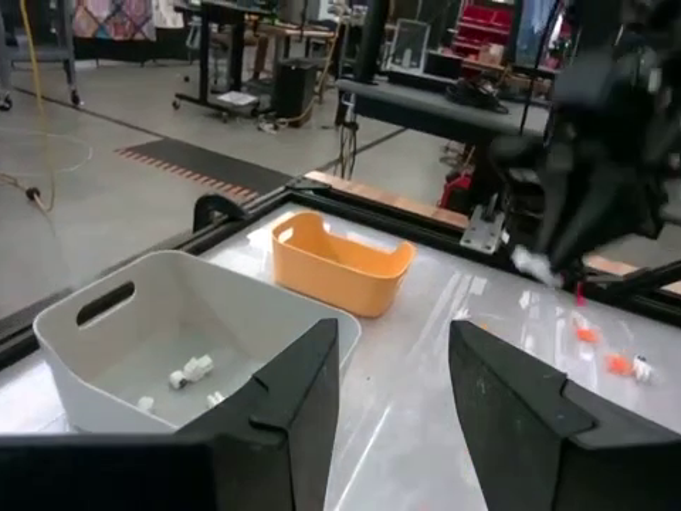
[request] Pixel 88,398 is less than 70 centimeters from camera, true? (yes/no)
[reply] Yes.
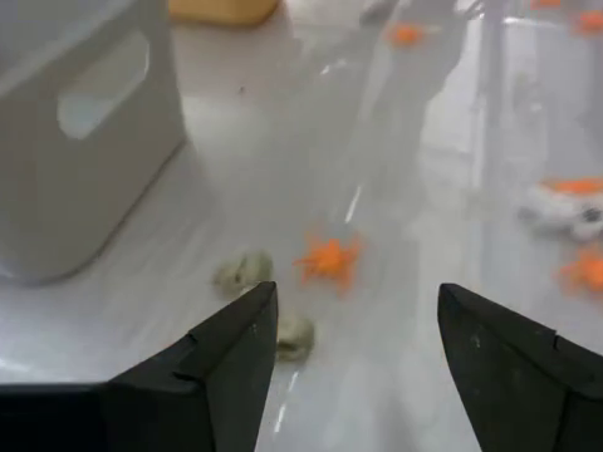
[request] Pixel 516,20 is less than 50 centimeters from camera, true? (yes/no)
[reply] Yes.
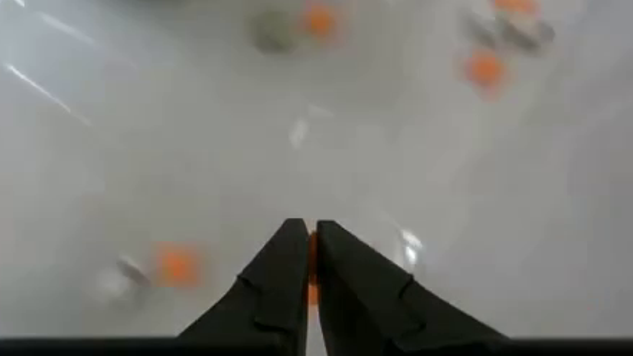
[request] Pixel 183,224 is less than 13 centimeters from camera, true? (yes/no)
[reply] No.
